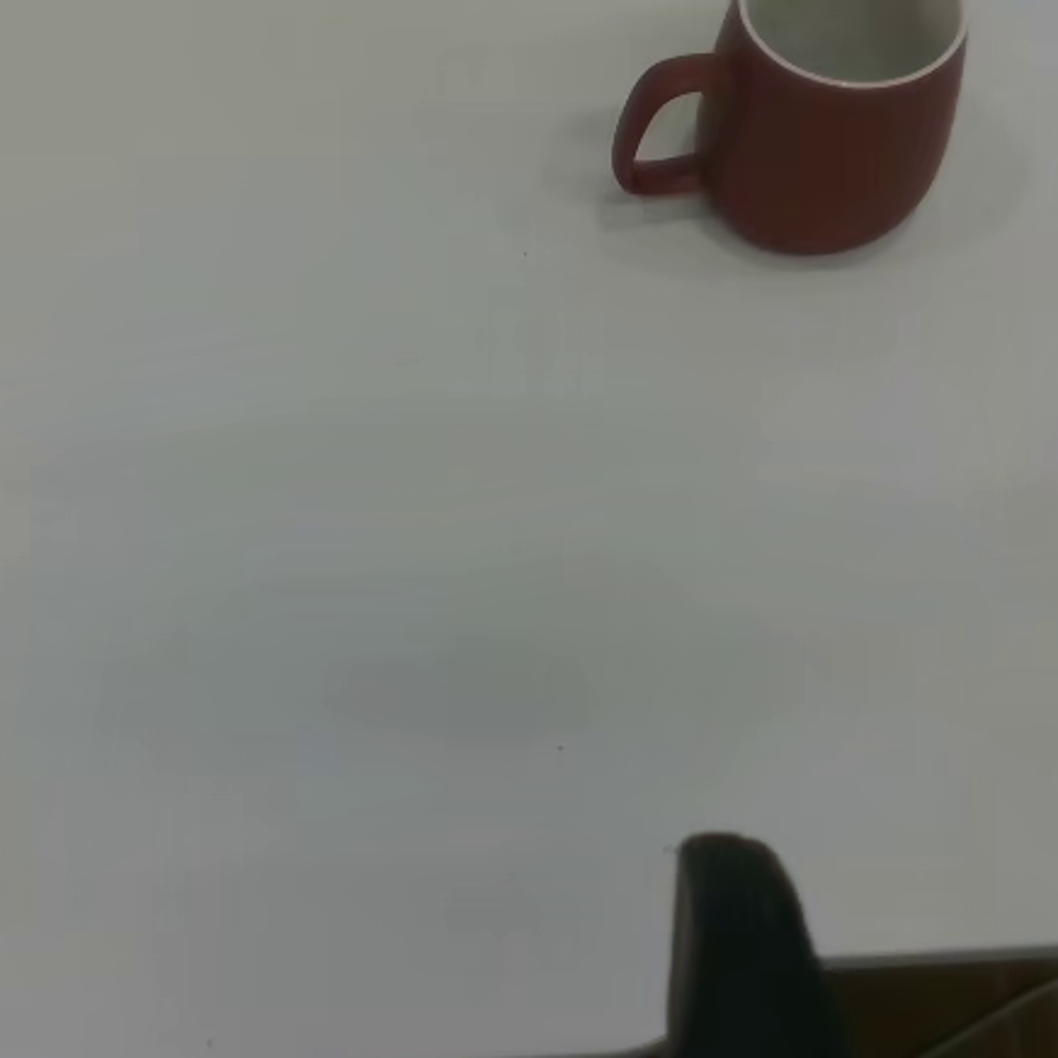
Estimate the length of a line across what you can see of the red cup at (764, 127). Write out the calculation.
Physical size ≈ 11.5 cm
Endpoints: (617, 127), (950, 127)
Size in the image = 950 − 617 = 333 px
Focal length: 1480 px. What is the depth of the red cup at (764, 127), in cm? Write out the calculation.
Distance = focal length × physical size / size in the image = 1480 × 11.5 / 333 = 51.1 cm
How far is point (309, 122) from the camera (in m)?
0.605
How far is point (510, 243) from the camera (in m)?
0.577
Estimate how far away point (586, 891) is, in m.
0.470
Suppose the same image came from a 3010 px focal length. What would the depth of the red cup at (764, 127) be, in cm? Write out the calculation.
Distance = focal length × physical size / size in the image = 3010 × 11.5 / 333 = 103.9 cm
